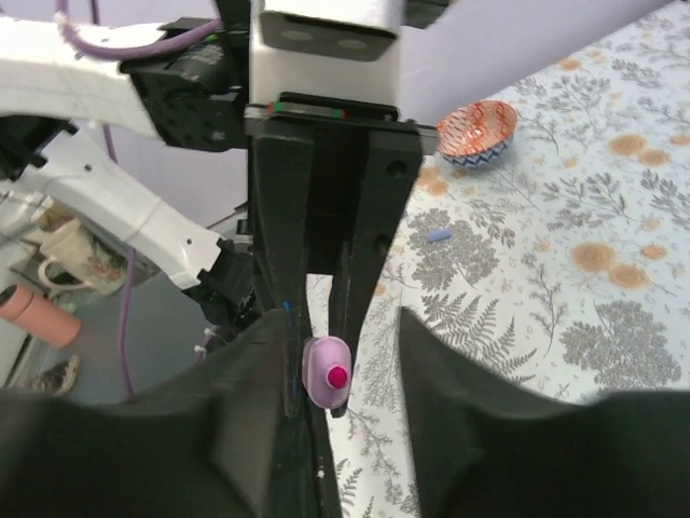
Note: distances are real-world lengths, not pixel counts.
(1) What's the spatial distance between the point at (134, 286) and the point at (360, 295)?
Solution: 0.775 meters.
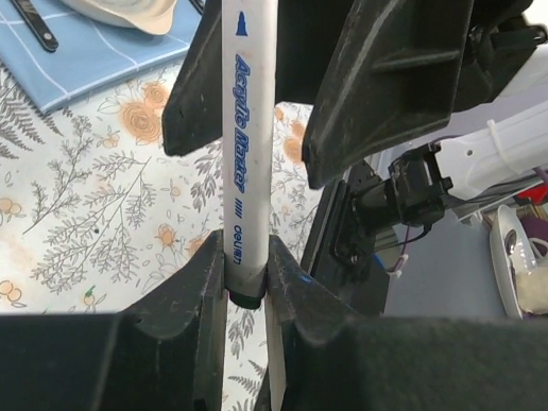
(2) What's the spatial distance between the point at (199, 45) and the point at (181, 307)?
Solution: 0.074 meters.
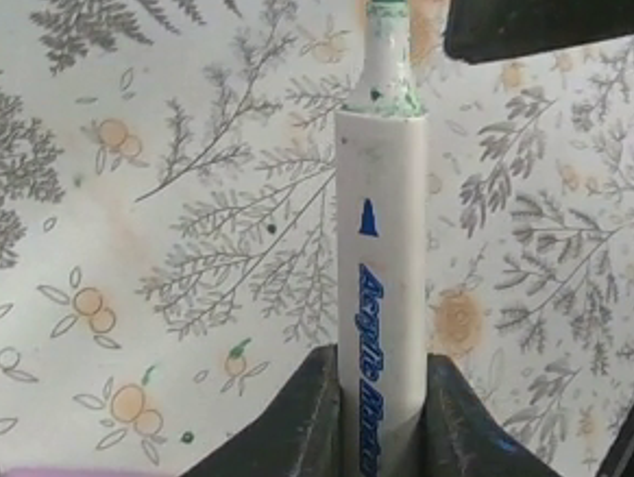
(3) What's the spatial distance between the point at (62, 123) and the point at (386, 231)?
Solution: 0.218 meters.
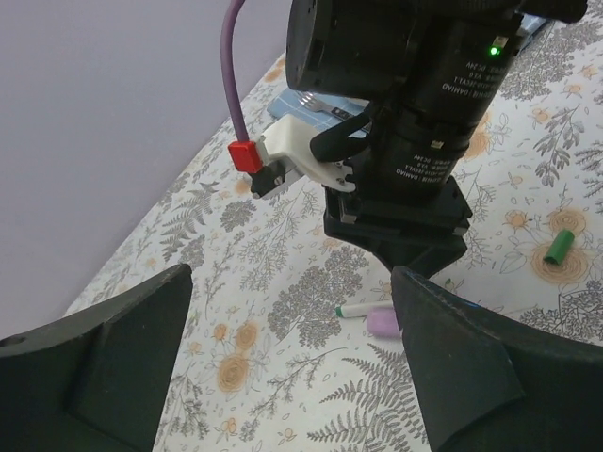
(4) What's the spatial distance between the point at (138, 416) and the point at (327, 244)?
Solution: 0.345 meters.
